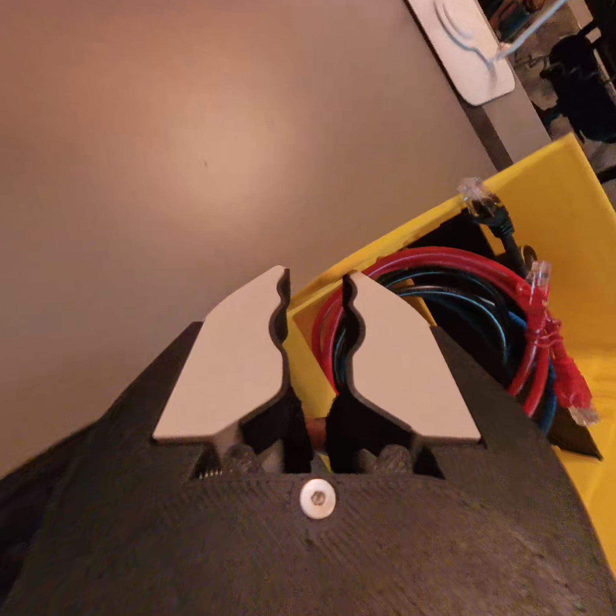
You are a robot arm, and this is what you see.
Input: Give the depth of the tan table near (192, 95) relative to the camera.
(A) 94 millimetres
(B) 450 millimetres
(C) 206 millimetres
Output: C
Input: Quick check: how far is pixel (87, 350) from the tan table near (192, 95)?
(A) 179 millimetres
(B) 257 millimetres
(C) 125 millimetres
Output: A
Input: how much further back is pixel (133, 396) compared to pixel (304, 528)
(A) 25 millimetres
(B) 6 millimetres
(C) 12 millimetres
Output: A
